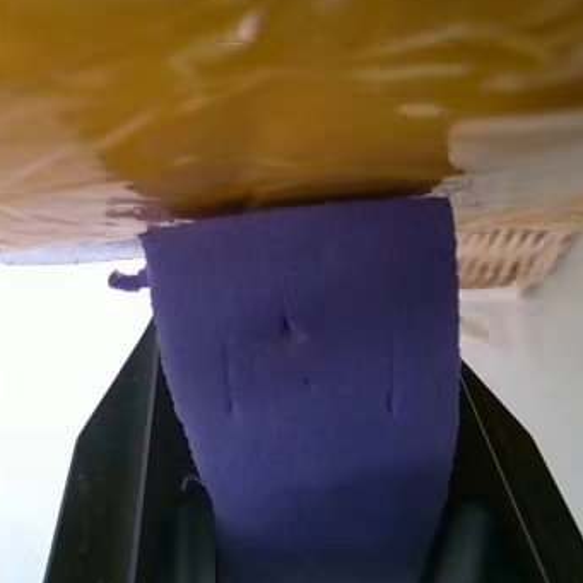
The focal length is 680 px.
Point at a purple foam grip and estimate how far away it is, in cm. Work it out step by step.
Pixel: (303, 476)
Endpoints: (188, 442), (459, 401)
Size in pixels = √((459 − 188)² + (442 − 401)²) = 274 px
True size ≈ 2.5 cm
Distance from the camera = focal length × true size ÷ size in pixels = 680 × 2.5 ÷ 274 = 6.2 cm
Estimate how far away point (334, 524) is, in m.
0.06
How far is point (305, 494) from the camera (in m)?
0.06
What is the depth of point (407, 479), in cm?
6.2
